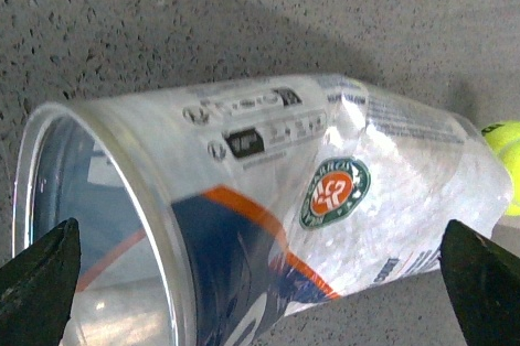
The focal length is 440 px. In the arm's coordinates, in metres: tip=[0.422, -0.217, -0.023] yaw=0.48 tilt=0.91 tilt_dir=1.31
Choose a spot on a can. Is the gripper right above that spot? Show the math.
Can: at (236, 205)
Where the gripper would land: (253, 239)
Error right in the image ≈ -0.006 m
Error up in the image ≈ 0.008 m
Image right, in the arm's axes = (cos(yaw), sin(yaw)) = (cos(0.48), sin(0.48)) = (0.887, 0.462)
Image up, in the arm's axes = (-sin(yaw), cos(yaw)) = (-0.462, 0.887)
Move = error right × image right + error up × image up = -0.006 × (0.887, 0.462) + 0.008 × (-0.462, 0.887) = (-0.009, 0.004) m
Goal = tip + move = (0.422, -0.217) + (-0.009, 0.004) = (0.413, -0.213) m
Distance to move = √((-0.009)² + 0.004²) = 0.010 m
Lined up (within 0.02 m)? 0.010 < 0.02, so yes
